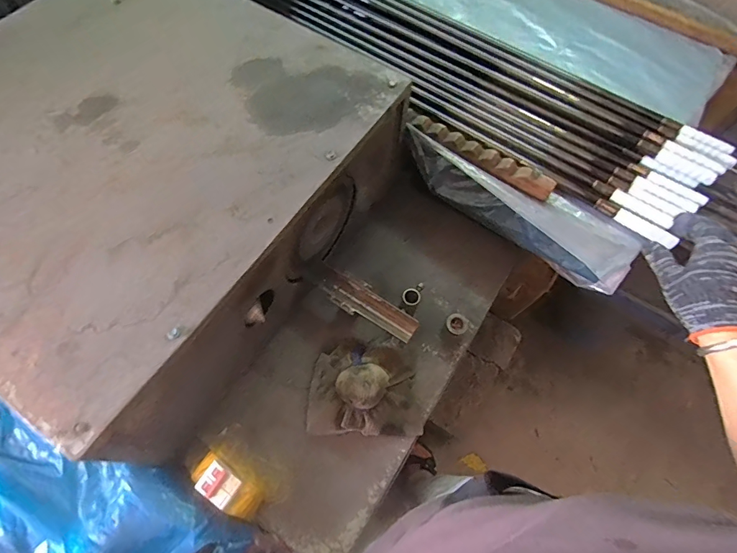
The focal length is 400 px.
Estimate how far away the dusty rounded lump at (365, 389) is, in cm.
54.6
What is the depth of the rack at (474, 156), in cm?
60.2
